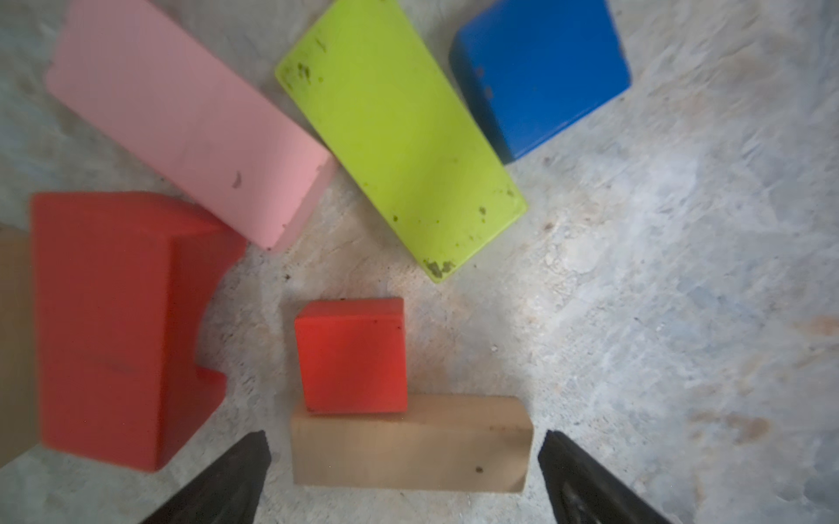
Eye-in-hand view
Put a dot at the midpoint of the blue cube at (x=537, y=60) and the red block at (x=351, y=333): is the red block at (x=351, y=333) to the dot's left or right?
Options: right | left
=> left
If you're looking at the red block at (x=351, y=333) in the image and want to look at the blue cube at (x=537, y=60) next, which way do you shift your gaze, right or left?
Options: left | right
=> right
